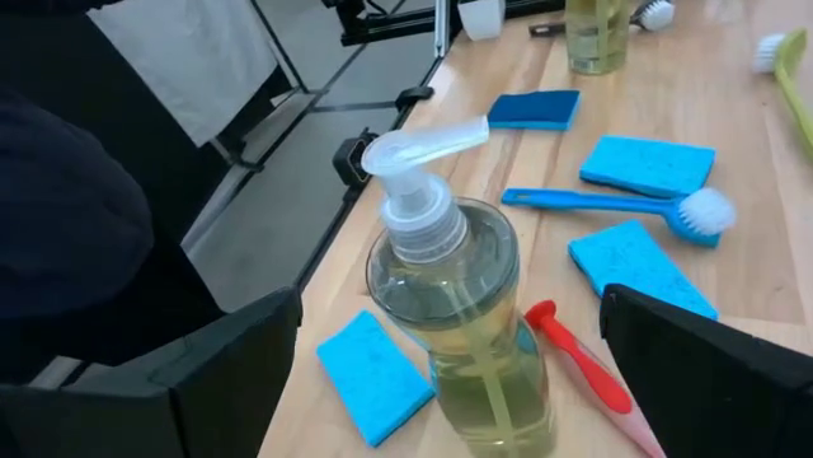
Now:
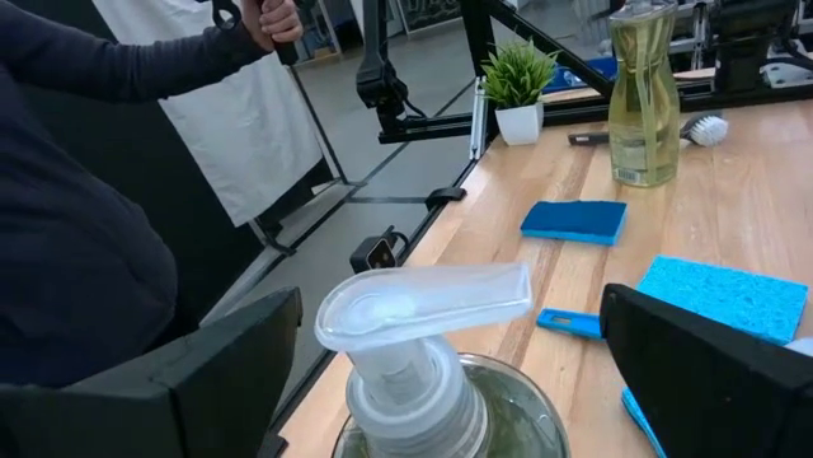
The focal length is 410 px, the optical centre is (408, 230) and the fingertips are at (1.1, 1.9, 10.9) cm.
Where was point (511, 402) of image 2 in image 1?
[482, 222]
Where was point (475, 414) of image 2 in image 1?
[459, 220]
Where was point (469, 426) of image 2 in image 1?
[456, 226]
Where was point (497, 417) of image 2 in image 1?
[474, 230]
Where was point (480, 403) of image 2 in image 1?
[462, 216]
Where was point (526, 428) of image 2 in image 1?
[493, 239]
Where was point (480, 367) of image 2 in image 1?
[463, 205]
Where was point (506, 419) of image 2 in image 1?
[480, 231]
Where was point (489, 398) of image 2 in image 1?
[468, 219]
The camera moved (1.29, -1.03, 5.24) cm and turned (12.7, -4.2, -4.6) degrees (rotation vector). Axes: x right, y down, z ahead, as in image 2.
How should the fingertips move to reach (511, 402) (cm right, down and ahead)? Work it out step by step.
Match in image 1: (482, 222)
Lens distortion: small
Corrected for the turn = (482, 222) rotated by (-12.7, 4.2, 4.6) degrees = (512, 322)
Disparity in y = 322 - 402 = -80 px
Pixels from centre = 322 - 230 = 92 px
Depth = (focal length · move down - pixels from centre · move ahead) / disparity = (410 · (-1.03) - 92 · 5.24) / (-80) = (-422.3 - 482.08) / (-80) = -904.38 / (-80) = 11.3 cm
Right of the camera = (x - centre x) · depth / focal length = (511 - 408) · 11.3 / 410 = 2.8 cm
Down from the camera = (y - centre y) · depth / focal length = (402 - 230) · 11.3 / 410 = 4.7 cm
From the fingertips = (right, down, depth) - fingertips = (2.8, 4.7, 11.3) - (1.1, 1.9, 10.9) = (1.7, 2.8, 0.4) cm
Between the fingers? no
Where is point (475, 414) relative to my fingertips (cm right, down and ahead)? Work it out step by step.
Match in image 1: (459, 220)
Lens distortion: small
Corrected for the turn = (459, 220) rotated by (-12.7, 4.2, 4.6) degrees = (488, 318)
Disparity in y = 318 - 414 = -96 px
Pixels from centre = 318 - 230 = 88 px
Depth = (focal length · move down - pixels from centre · move ahead) / disparity = (410 · (-1.03) - 88 · 5.24) / (-96) = (-422.3 - 461.12) / (-96) = -883.42 / (-96) = 9.2 cm
Right of the camera = (x - centre x) · depth / focal length = (475 - 408) · 9.2 / 410 = 1.5 cm
Down from the camera = (y - centre y) · depth / focal length = (414 - 230) · 9.2 / 410 = 4.1 cm
From the fingertips = (right, down, depth) - fingertips = (1.5, 4.1, 9.2) - (1.1, 1.9, 10.9) = (0.4, 2.2, -1.7) cm
Between the fingers? maybe
